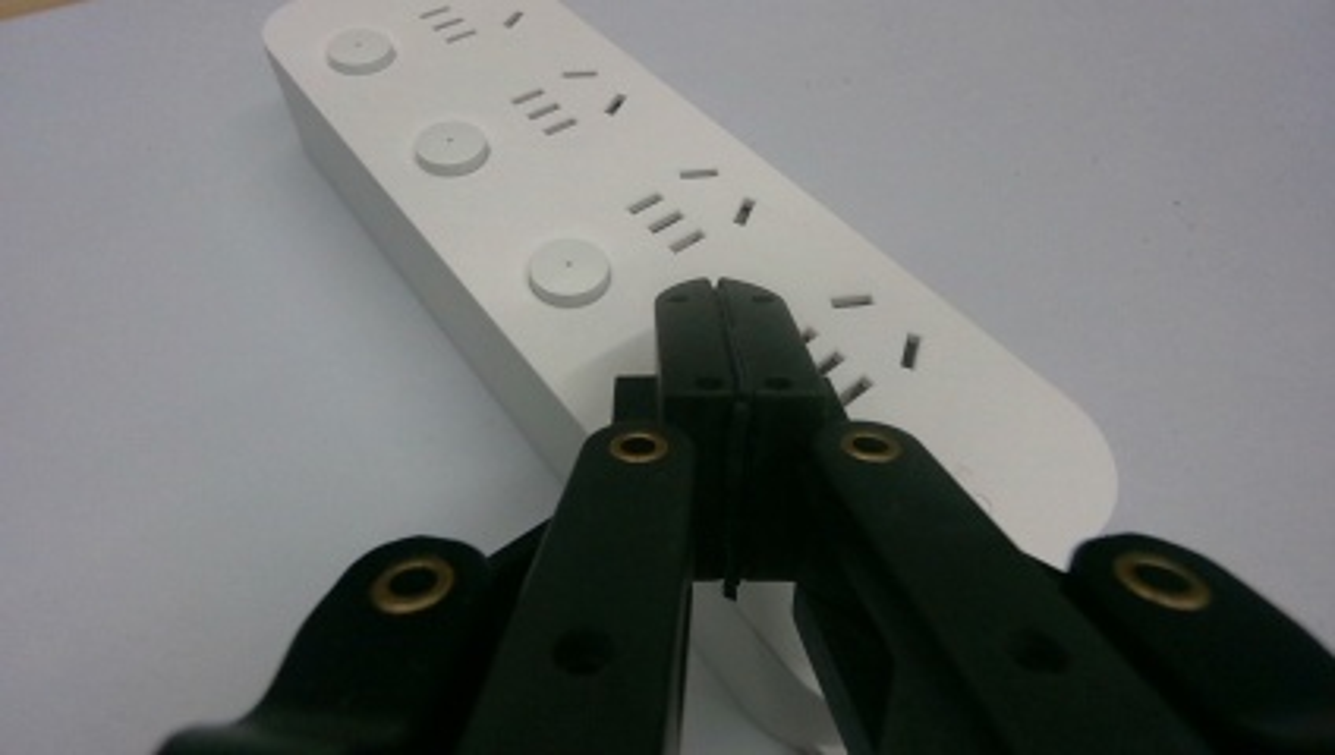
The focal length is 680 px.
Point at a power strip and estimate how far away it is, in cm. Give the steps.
Location: (521, 190)
Edges: (543, 454), (768, 166)
Span in pixels = √((768 − 543)² + (454 − 166)²) = 365 px
Real span ≈ 7.5 cm
Depth = focal length × real span ÷ span in pixels = 680 × 7.5 ÷ 365 = 14.0 cm
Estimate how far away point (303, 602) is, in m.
0.12
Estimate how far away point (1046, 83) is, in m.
0.22
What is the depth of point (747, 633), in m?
0.09
